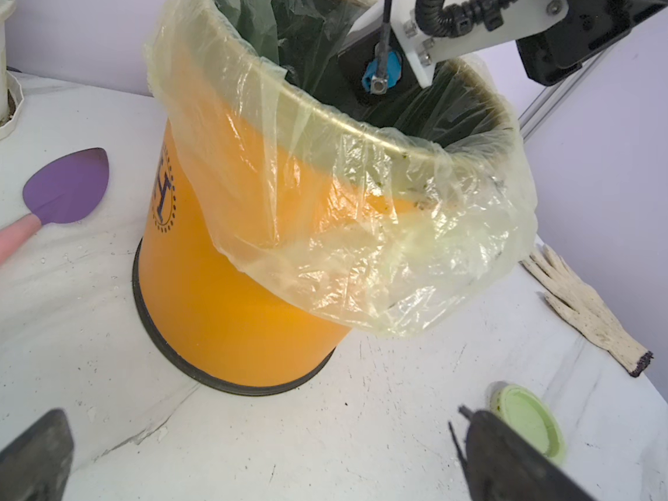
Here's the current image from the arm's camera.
Prompt: If the image centre were the origin and the x-axis pointed right, would the purple trowel's x value be negative or positive?
Response: Negative.

Prompt: If a printed copy of the photo were rotated by 180 degrees twice, where would the purple trowel be, left or right?
Response: Left.

